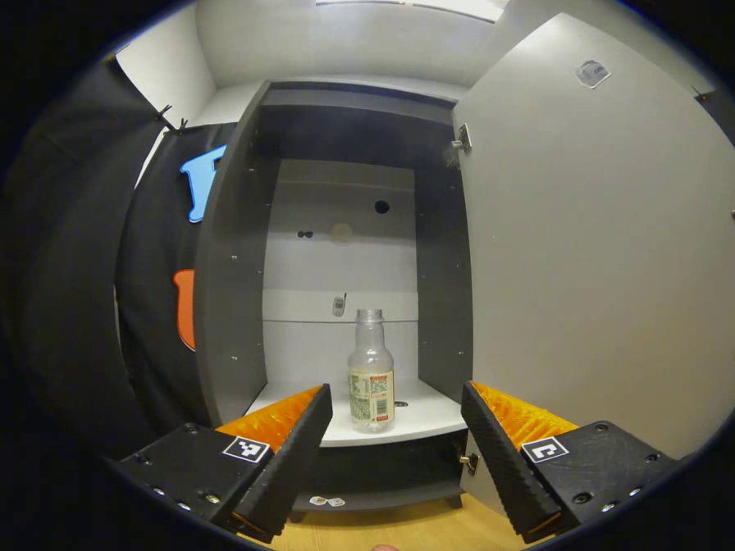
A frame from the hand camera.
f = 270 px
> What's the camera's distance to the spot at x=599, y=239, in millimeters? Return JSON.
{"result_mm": 152}
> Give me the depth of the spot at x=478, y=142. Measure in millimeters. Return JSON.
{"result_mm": 310}
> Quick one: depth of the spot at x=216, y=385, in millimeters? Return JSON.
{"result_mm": 243}
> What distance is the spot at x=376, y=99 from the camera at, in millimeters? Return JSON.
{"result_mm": 338}
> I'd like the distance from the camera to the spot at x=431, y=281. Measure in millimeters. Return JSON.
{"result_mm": 488}
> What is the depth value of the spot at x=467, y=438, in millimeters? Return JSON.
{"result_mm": 332}
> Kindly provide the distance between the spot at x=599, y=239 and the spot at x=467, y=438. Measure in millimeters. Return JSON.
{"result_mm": 390}
